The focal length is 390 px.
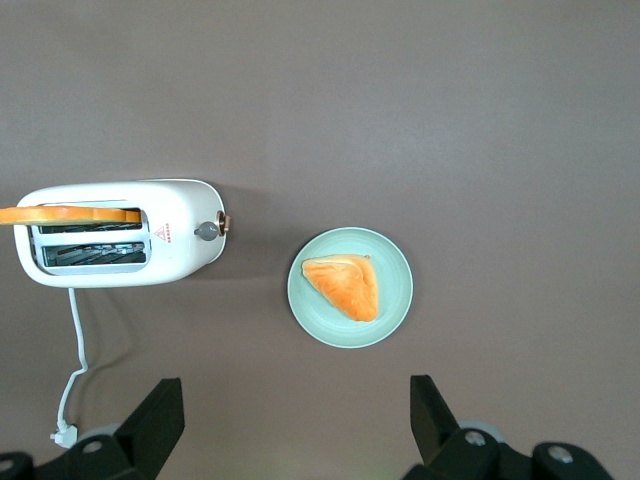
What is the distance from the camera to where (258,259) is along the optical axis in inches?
24.93

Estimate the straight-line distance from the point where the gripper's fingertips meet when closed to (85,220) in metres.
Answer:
0.367

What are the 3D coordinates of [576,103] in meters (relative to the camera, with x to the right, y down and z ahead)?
(0.393, -0.214, 0.594)

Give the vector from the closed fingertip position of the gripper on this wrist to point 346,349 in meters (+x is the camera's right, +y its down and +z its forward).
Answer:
(0.047, 0.131, 0.500)

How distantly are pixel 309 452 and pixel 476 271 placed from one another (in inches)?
17.00

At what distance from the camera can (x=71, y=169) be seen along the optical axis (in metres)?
0.615

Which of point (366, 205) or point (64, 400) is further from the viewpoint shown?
point (64, 400)

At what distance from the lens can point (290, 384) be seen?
665 mm

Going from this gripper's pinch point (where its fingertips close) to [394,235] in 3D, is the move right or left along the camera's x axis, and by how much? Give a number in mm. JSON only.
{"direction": "right", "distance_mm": 123}

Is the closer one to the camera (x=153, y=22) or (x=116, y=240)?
(x=116, y=240)

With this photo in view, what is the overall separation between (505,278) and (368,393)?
0.994ft

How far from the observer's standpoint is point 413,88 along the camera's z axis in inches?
23.33

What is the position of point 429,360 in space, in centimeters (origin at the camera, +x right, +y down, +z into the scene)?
(17.9, 20.4, 65.6)

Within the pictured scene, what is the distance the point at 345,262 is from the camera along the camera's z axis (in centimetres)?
60.5

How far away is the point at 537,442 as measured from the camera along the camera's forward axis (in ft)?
2.221

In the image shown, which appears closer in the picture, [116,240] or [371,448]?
[116,240]

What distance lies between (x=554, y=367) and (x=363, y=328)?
33.9 centimetres

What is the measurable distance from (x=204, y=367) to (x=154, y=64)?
50.0cm

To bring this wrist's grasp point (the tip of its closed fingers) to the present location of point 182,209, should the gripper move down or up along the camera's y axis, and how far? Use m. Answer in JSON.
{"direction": "up", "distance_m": 0.092}

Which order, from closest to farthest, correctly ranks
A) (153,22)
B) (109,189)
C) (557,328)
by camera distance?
1. (109,189)
2. (153,22)
3. (557,328)

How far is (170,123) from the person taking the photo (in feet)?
1.979

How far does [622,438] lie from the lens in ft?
2.212

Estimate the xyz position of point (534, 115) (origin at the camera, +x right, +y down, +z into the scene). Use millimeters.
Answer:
(328, -196, 597)

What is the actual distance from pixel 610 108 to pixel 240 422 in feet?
2.618

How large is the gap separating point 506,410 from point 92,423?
73.2 cm

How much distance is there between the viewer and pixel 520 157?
607mm

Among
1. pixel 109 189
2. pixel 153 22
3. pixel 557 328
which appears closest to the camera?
pixel 109 189
